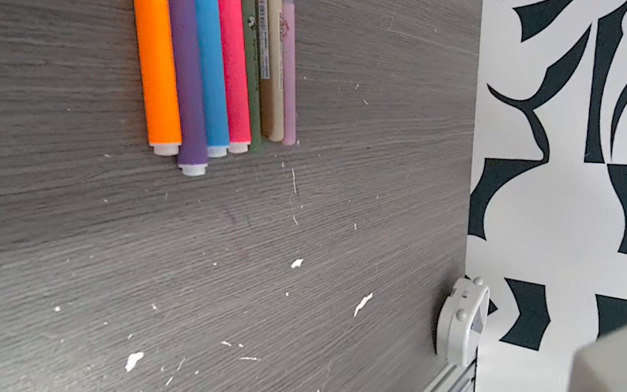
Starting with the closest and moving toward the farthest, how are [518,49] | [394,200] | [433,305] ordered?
[394,200] → [433,305] → [518,49]

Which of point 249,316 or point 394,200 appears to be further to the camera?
point 394,200

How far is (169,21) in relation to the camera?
247 millimetres

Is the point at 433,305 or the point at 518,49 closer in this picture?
the point at 433,305

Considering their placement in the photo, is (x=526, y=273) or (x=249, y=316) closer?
(x=249, y=316)

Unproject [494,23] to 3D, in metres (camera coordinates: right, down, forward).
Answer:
(0.251, -0.217, 0.679)

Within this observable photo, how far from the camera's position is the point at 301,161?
352 mm

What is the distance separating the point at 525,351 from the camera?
689 millimetres

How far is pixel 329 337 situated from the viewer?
398 millimetres

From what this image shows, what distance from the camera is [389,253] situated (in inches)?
18.63

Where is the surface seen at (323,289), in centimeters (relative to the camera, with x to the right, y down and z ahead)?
(0.9, 7.3, 38.6)

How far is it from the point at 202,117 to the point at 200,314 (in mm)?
107

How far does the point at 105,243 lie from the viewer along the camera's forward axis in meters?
0.234

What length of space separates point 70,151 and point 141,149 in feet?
0.115

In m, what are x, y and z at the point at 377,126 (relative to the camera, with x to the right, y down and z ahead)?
(0.059, -0.056, 0.435)

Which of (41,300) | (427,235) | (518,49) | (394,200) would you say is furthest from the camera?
(518,49)

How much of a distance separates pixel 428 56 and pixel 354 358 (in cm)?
29.5

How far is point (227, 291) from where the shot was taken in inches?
11.78

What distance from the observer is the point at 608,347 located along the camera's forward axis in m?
0.091

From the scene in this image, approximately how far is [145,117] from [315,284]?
0.603 ft

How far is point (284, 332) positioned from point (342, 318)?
0.080m

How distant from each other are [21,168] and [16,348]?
71 mm

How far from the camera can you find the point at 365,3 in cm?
40.5
